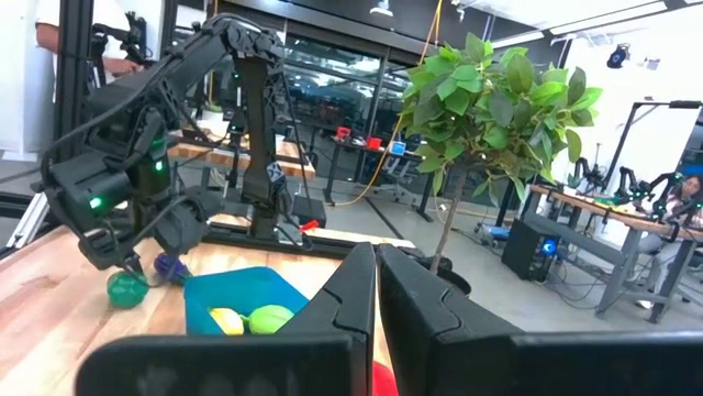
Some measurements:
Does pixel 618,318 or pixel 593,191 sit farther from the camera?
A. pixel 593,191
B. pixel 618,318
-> A
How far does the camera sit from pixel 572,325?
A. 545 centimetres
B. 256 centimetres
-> B
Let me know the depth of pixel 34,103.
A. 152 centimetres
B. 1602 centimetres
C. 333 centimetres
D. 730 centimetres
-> C
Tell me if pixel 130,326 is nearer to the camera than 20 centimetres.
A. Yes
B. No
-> B
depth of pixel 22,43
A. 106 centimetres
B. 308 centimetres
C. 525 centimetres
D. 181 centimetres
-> B
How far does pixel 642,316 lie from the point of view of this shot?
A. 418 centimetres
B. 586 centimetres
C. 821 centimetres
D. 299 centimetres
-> D
